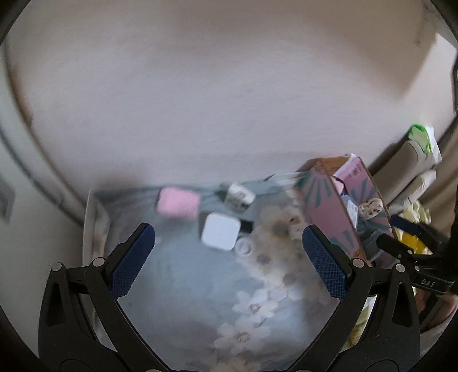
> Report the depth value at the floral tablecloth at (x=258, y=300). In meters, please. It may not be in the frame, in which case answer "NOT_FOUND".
0.287 meters
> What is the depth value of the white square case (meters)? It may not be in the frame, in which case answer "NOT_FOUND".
0.318 meters
